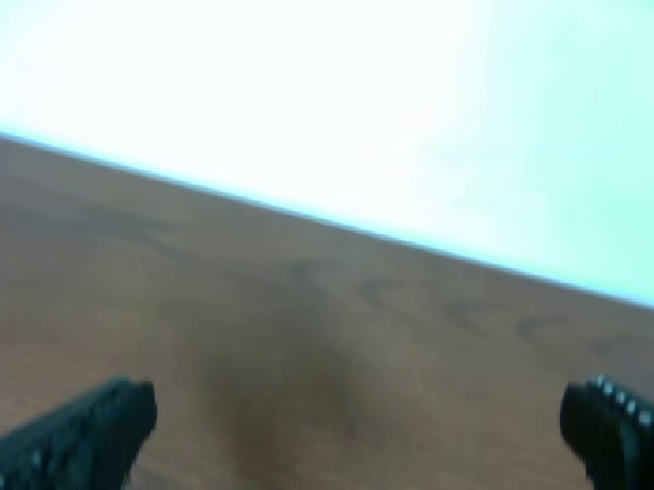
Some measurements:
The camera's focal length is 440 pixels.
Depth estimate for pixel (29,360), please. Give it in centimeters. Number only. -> 39.4
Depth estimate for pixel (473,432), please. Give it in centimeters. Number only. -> 42.2
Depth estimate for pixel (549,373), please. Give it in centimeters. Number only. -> 48.6
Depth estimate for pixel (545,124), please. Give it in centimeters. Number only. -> 46.3
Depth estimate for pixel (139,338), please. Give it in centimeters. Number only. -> 42.5
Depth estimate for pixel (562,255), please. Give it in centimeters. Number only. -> 58.7
